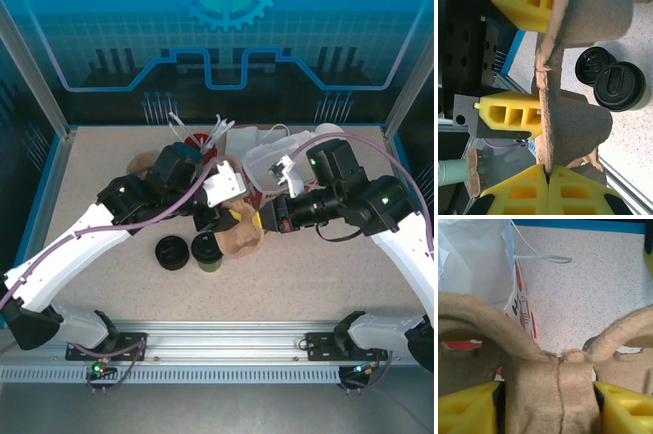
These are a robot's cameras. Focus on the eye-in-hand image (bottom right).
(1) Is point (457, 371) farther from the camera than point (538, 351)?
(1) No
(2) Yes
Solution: (2) Yes
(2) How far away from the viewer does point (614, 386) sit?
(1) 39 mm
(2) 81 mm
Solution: (2) 81 mm
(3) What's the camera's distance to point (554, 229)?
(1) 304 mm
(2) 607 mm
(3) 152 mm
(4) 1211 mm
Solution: (2) 607 mm
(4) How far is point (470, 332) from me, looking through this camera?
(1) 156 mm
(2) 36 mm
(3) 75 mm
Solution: (3) 75 mm
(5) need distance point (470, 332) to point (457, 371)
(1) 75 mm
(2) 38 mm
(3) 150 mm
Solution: (2) 38 mm
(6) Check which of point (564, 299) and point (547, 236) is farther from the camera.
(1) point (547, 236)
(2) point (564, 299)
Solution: (1) point (547, 236)
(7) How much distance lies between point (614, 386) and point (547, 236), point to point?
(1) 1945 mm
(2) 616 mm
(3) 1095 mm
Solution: (2) 616 mm
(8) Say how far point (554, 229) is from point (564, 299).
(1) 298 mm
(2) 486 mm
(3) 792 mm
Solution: (1) 298 mm
